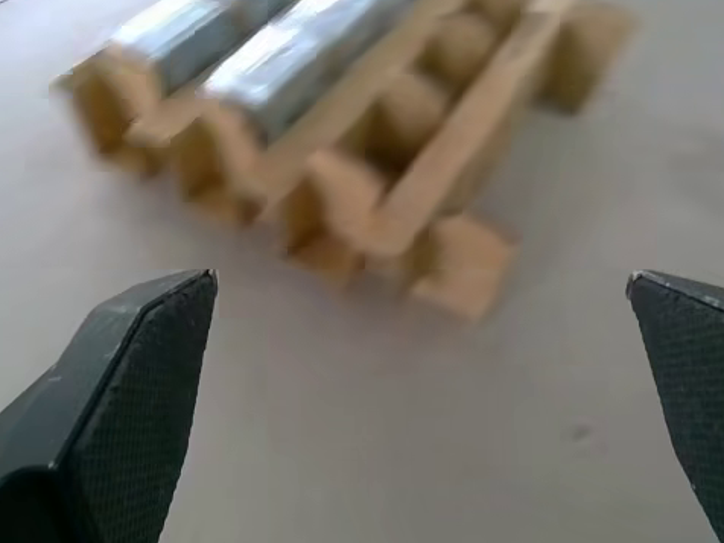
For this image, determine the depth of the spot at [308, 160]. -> ~19.0 centimetres
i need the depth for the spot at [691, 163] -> ~25.8 centimetres
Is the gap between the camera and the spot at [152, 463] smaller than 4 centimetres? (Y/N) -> N
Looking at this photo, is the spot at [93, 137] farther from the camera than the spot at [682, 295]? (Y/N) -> Y
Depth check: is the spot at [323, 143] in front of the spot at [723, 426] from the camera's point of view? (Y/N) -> N
